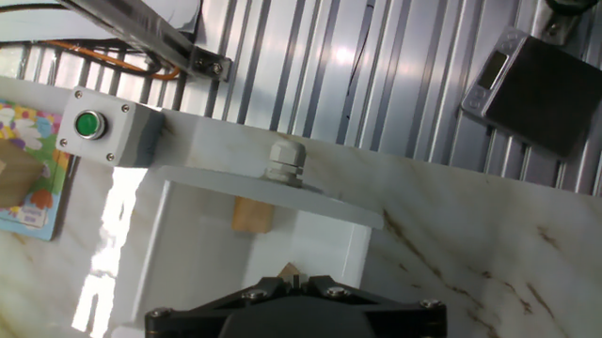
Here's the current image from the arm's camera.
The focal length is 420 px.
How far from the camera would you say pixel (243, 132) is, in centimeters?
49.6
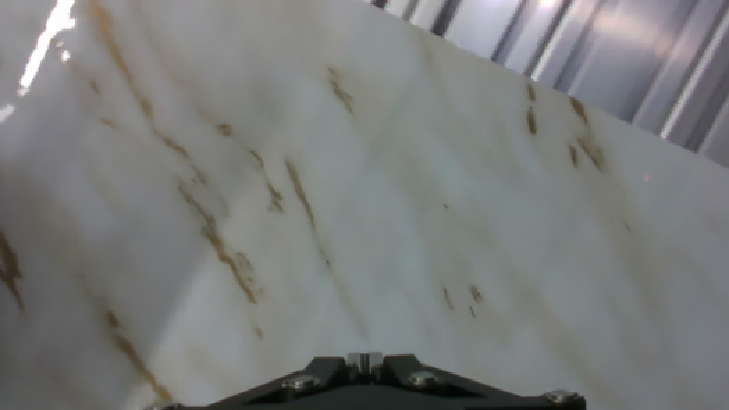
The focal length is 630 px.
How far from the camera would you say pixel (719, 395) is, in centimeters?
36.0
